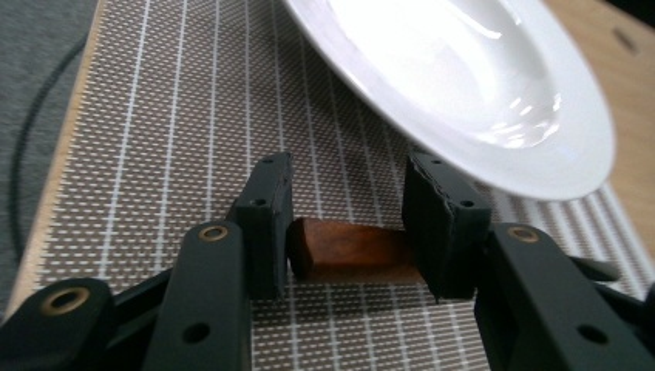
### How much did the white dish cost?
I can't tell its price from the photo.

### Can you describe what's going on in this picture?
A black two-fingered gripper reaches over a woven mat with pale stripes, with a reddish-brown object between its fingers. A shiny white dish sits nearby, partly out of view. A wooden surface shows at the right, and a dark cable lies on a grey surface at the left.

### Please compare the point at pixel (351,249) and the plate at pixel (464,85) and say which is nearer to the camera.
The point at pixel (351,249).

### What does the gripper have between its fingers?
A reddish-brown, wooden-looking object

### what is distance of the placemat at pixel (153,139) to the camera
(in cm)
Roughly 10.6 centimeters.

### What distance is point (425,291) from the camera at? (in cm)
Roughly 12.6 centimeters.

